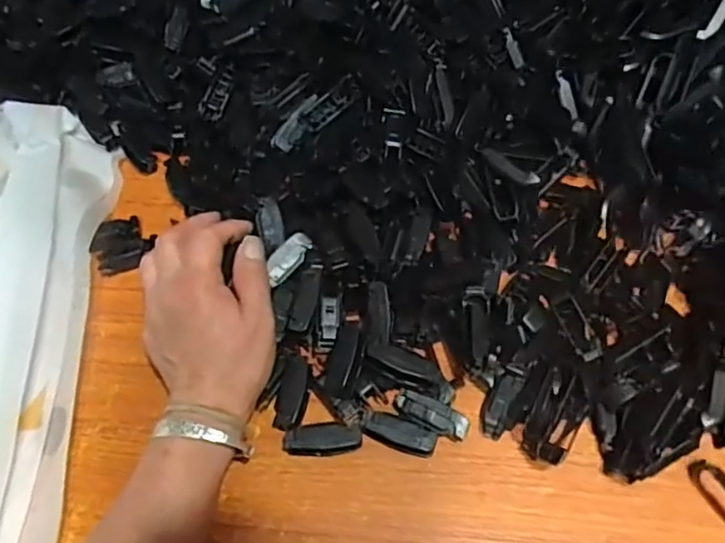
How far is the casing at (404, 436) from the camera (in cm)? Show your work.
Edges: (365, 419), (435, 447)
Real size ≈ 4.8 cm
Apparent size = √((435 - 365)² + (447 - 419)²) = 75 px
Focal length ≈ 630 px
Distance = focal length × real size / apparent size = 630 × 4.8 / 75 = 40.3 cm
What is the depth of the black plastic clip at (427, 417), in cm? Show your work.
Edges: (396, 396), (467, 431)
Real size ≈ 5.1 cm
Apparent size = √((467 - 396)² + (431 - 396)²) = 79 px
Distance = focal length × real size / apparent size = 630 × 5.1 / 79 = 40.7 cm
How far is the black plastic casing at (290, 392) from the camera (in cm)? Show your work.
Edges: (302, 356), (285, 430)
Real size ≈ 5.2 cm
Apparent size = √((302 - 285)² + (430 - 356)²) = 76 px
Distance = focal length × real size / apparent size = 630 × 5.2 / 76 = 43.1 cm
